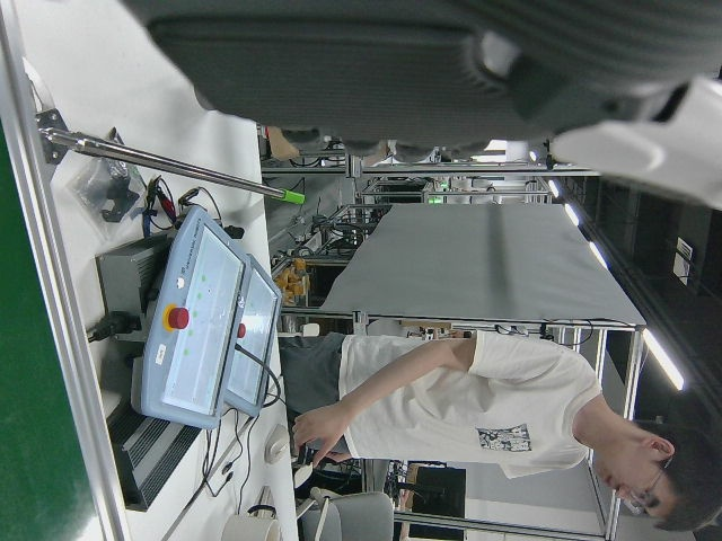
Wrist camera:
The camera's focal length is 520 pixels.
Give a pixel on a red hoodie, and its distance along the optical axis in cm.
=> I don't see any red hoodie in this image.
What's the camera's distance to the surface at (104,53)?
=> About 67.7 cm.
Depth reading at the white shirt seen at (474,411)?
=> About 121.5 cm.
